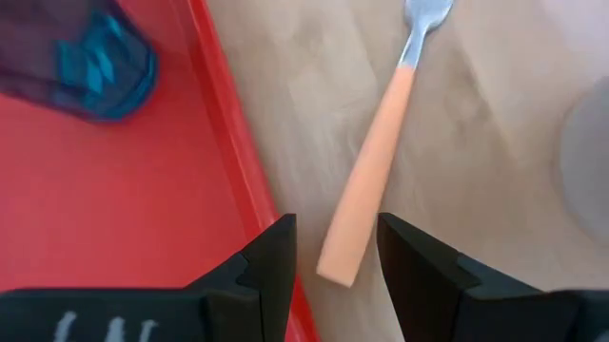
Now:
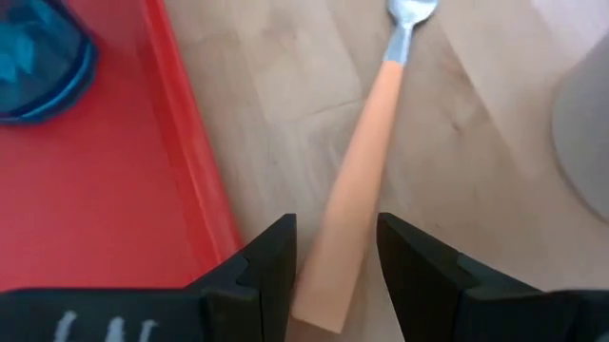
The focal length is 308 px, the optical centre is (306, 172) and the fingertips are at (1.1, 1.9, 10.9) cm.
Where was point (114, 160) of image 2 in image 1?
[178, 151]
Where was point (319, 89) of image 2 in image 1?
[341, 89]
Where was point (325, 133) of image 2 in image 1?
[346, 128]
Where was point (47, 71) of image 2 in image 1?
[124, 81]
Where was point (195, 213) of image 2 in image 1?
[244, 192]
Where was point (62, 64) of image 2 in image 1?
[133, 75]
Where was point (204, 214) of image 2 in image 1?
[251, 194]
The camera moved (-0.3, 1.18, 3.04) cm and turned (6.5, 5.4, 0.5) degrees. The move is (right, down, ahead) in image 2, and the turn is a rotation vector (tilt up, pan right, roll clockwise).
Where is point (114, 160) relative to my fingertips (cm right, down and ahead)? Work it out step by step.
In image 1: (178, 151)
Lens distortion: small
Without the rotation = (178, 151) rotated by (-6.5, -5.4, -0.5) degrees = (143, 187)
Parallax in x = 143 - 114 = 29 px
Pixels from centre = 143 - 306 = -163 px
Depth = (focal length * move right - pixels from centre * move ahead) / parallax = (308 * (-0.3) - (-163) * 3.04) / 29 = (-92.4 - (-495.52)) / 29 = 403.12 / 29 = 13.9 cm
Right of the camera = (x - centre x) * depth / focal length = (114 - 306) * 13.9 / 308 = -8.7 cm
Down from the camera = (y - centre y) * depth / focal length = (160 - 172) * 13.9 / 308 = -0.5 cm
From the fingertips = (right, down, depth) - fingertips = (-8.7, -0.5, 13.9) - (1.1, 1.9, 10.9) = (-9.8, -2.4, 3.0) cm
Between the fingers? no
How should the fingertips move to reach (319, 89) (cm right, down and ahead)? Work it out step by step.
In image 1: (341, 89)
Lens distortion: small
Without the rotation = (341, 89) rotated by (-6.5, -5.4, -0.5) degrees = (311, 126)
Parallax in y = 126 - 89 = 37 px
Pixels from centre = 126 - 172 = -46 px
Depth = (focal length * move down - pixels from centre * move ahead) / parallax = (308 * 1.18 - (-46) * 3.04) / 37 = (363.44 - (-139.84)) / 37 = 503.28 / 37 = 13.6 cm
Right of the camera = (x - centre x) * depth / focal length = (319 - 306) * 13.6 / 308 = 0.6 cm
Down from the camera = (y - centre y) * depth / focal length = (89 - 172) * 13.6 / 308 = -3.7 cm
From the fingertips = (right, down, depth) - fingertips = (0.6, -3.7, 13.6) - (1.1, 1.9, 10.9) = (-0.5, -5.6, 2.7) cm
Between the fingers? no
